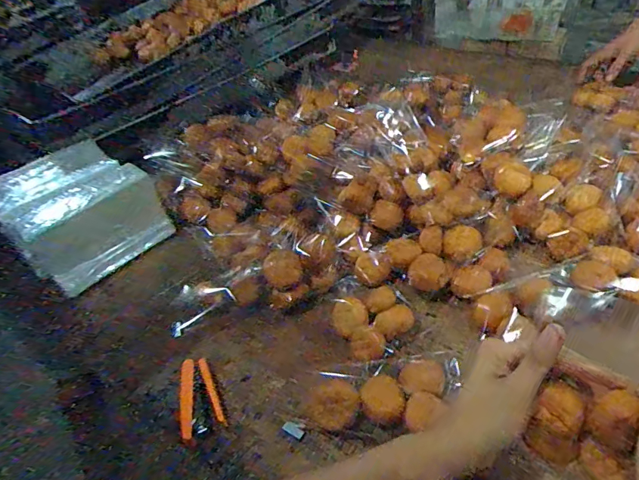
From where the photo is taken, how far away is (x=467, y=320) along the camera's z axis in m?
0.523

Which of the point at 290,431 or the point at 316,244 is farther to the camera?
the point at 316,244

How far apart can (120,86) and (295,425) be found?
49.4cm

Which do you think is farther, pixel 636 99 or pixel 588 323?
pixel 636 99

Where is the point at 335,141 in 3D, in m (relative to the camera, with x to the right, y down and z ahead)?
(0.028, -0.166, 0.737)

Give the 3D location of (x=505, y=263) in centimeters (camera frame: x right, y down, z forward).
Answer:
(25.5, 3.2, 58.0)

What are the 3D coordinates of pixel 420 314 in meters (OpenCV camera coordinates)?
(0.127, 0.094, 0.542)

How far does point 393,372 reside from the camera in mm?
483

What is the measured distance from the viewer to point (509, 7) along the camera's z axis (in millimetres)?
2303

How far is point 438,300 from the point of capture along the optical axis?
55.9 cm

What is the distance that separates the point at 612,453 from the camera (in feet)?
1.075

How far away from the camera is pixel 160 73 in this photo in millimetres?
721

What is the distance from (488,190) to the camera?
0.601 meters

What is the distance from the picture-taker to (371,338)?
20.35 inches

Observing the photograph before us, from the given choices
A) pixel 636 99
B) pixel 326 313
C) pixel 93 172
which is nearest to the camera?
pixel 326 313

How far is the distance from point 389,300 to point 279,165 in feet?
1.137

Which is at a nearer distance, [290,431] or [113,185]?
[290,431]

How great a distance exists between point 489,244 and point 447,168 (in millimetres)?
171

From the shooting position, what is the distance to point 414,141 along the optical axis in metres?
0.712

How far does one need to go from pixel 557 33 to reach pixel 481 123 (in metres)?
2.081

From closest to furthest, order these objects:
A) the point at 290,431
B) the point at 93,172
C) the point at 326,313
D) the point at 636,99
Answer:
the point at 290,431 → the point at 326,313 → the point at 93,172 → the point at 636,99

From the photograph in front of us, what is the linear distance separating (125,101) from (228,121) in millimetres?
228

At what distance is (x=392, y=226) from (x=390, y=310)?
0.170m
